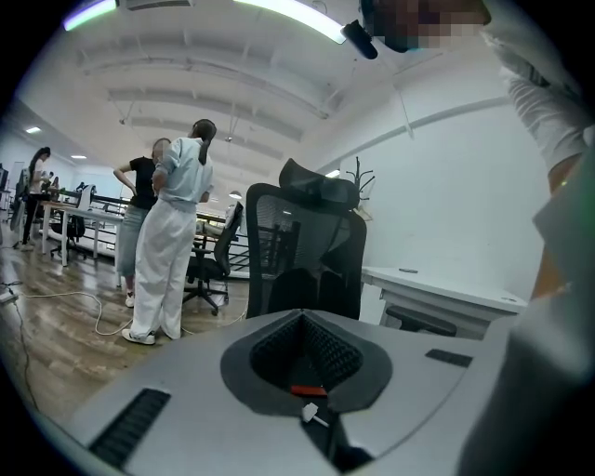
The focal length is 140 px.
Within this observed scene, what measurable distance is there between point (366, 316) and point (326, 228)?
1170 millimetres

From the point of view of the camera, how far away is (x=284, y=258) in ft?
1.453

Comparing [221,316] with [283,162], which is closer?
[221,316]

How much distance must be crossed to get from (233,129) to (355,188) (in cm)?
421.8

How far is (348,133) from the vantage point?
1.709 metres

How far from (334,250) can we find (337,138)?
2.232 metres

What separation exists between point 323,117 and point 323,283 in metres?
3.111

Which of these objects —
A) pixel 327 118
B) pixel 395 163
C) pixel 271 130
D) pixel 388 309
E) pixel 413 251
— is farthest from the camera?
pixel 271 130

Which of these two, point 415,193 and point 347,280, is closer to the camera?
point 347,280

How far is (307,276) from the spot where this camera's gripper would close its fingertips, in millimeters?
359

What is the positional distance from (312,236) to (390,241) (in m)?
0.981

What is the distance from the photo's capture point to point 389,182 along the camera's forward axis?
1195mm

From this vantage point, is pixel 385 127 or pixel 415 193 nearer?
pixel 415 193

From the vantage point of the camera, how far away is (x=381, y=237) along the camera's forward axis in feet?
3.982

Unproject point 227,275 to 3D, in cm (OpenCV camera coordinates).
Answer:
(-77.5, 37.5, 136.4)

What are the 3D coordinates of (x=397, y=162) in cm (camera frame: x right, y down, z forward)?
(94.8, -76.8, 111.8)

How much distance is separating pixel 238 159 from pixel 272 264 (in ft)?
17.825

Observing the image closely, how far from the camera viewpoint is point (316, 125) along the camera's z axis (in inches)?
102.48

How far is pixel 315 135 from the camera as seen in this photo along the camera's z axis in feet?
8.426

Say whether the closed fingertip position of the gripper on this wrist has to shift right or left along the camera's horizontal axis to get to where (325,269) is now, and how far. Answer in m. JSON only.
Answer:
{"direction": "right", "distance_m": 0.083}

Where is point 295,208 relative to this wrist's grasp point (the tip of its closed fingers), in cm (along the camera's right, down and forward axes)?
(-2.8, -16.8, 39.5)

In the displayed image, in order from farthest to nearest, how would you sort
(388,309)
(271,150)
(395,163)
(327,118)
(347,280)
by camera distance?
(271,150) > (327,118) > (395,163) > (347,280) > (388,309)

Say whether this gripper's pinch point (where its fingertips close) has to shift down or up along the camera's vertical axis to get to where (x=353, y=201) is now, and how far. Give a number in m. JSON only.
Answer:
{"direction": "up", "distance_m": 0.225}

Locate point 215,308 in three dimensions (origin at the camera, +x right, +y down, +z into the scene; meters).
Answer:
(-0.824, 0.657, 1.157)

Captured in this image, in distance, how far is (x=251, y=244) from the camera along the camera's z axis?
1.323 feet

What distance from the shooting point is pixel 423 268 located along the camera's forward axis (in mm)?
855

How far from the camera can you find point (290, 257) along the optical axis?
0.451m
